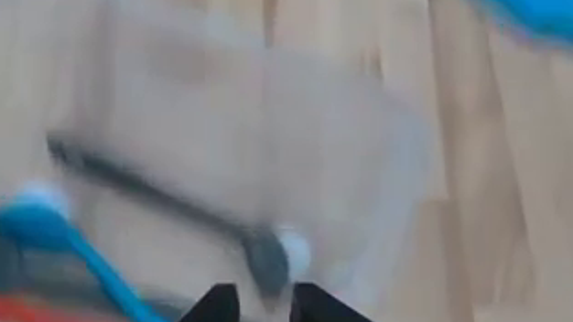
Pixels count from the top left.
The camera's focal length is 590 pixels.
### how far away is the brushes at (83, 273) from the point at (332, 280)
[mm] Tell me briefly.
161 mm

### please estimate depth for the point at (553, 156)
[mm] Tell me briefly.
464 mm or so.

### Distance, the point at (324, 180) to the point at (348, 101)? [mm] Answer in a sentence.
I'd say 74 mm.

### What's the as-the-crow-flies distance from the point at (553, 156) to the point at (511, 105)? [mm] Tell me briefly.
Looks like 51 mm.

